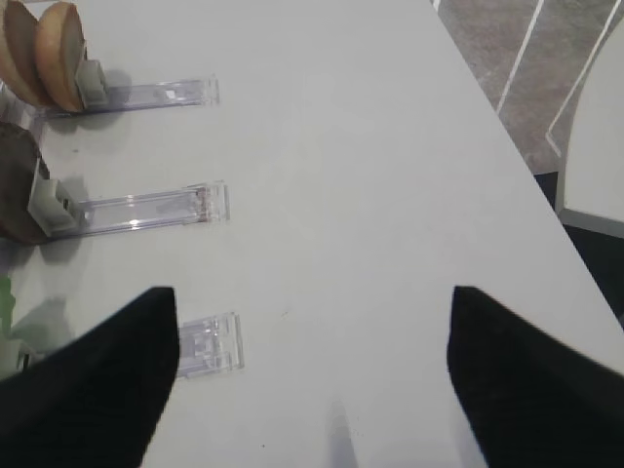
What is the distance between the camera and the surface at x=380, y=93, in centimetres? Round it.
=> 50 centimeters.
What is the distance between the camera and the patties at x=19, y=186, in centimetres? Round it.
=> 34 centimeters.
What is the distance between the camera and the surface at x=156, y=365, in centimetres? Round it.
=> 11 centimeters.
